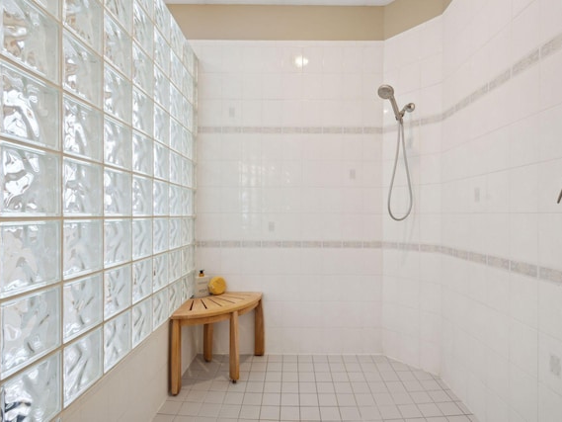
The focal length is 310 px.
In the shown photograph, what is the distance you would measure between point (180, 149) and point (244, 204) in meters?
0.58

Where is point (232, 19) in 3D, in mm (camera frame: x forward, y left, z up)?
(2266, 346, 1385)

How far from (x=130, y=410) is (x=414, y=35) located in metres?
2.64

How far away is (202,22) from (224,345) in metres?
2.34

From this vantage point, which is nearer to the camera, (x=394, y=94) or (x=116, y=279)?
(x=116, y=279)

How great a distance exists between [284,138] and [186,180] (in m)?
0.75

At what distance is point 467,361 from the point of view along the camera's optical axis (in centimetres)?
164

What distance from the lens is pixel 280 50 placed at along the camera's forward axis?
225 cm

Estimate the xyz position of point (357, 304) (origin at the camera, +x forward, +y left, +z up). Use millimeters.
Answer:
(2246, -555, -682)

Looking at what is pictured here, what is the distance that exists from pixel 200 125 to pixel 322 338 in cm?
178

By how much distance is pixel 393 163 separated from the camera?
216 centimetres

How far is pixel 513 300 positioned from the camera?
4.27 feet

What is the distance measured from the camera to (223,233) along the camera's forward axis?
227 cm

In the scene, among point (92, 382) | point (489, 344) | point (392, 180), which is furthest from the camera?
point (392, 180)

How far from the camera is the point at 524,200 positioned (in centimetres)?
123

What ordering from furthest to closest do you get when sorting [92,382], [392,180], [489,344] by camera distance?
[392,180] → [489,344] → [92,382]

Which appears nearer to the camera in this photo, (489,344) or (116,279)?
(116,279)

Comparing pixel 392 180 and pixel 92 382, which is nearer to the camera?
pixel 92 382

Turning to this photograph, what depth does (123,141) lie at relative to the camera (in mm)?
1281

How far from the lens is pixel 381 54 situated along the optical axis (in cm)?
222

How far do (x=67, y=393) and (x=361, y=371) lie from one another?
5.42 feet

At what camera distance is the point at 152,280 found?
1.54 metres

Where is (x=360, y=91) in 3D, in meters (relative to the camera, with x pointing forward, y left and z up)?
(2.24, -0.57, 0.87)
